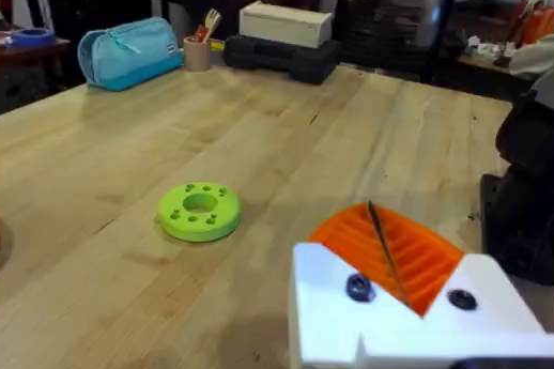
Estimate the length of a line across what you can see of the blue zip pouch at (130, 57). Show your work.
True span ≈ 10.7 cm
Opposite edges: (120, 26), (139, 82)
Apparent span = sqrt((139 - 120)^2 + (82 - 26)^2) = 59 px
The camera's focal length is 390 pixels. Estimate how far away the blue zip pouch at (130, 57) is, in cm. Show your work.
Distance from the camera = focal length * true span / apparent span = 390 * 10.7 / 59 = 70.7 cm
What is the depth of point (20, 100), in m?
2.341
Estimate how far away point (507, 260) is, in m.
0.416
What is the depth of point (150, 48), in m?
0.771
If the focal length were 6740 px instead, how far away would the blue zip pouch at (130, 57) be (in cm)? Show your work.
Distance from the camera = focal length * true span / apparent span = 6740 * 10.7 / 59 = 1222.3 cm
